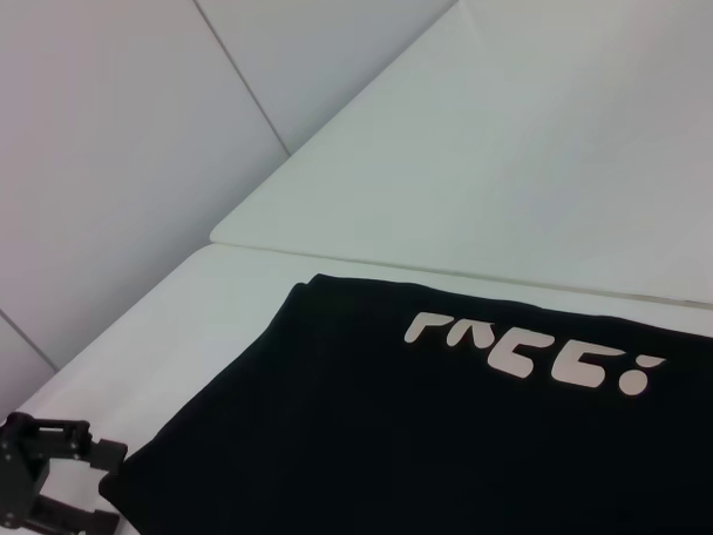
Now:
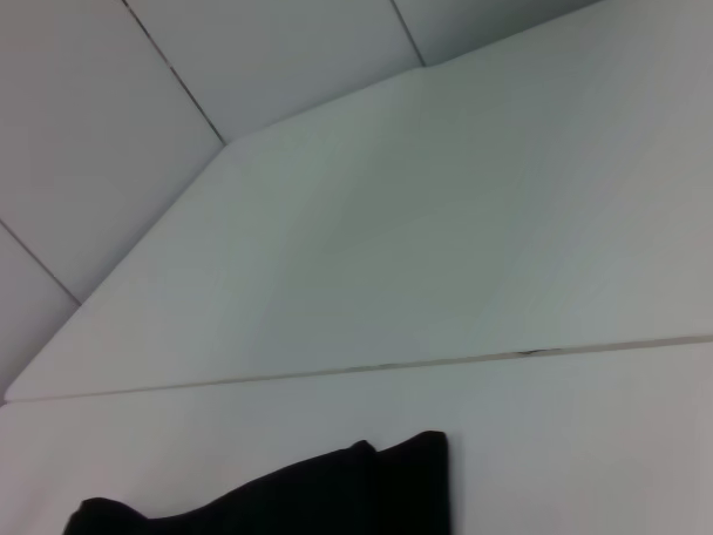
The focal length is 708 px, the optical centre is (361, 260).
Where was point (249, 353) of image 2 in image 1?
[492, 250]
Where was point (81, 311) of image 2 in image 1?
[289, 162]
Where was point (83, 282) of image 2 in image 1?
[296, 132]
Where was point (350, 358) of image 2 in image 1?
[638, 285]
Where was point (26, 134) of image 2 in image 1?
out of view
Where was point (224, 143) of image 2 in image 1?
out of view
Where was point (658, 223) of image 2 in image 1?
out of view
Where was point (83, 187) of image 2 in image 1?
[310, 27]
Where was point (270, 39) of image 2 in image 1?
out of view
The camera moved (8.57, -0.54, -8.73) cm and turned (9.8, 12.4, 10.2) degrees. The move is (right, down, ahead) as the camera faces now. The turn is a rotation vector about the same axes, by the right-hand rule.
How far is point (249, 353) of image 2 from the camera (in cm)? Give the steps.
In image 1: (492, 250)
Lens distortion: small
With the camera's turn undone = (492, 250) rotated by (-9.8, -12.4, -10.2) degrees = (345, 362)
Parallax in x = 345 - 249 = 96 px
Pixels from centre = 345 - 361 = -16 px
Depth = (focal length * move right - pixels from centre * move ahead) / parallax = (708 * 8.57 - (-16) * (-8.73)) / 96 = (6067.56 - 139.68) / 96 = 5927.88 / 96 = 61.7 cm
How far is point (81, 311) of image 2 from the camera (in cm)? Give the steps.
In image 1: (289, 162)
Lens distortion: small
With the camera's turn undone = (289, 162) rotated by (-9.8, -12.4, -10.2) degrees = (124, 311)
Parallax in x = 124 - 81 = 43 px
Pixels from centre = 124 - 361 = -237 px
Depth = (focal length * move right - pixels from centre * move ahead) / parallax = (708 * 8.57 - (-237) * (-8.73)) / 43 = (6067.56 - 2069.01) / 43 = 3998.55 / 43 = 93.0 cm
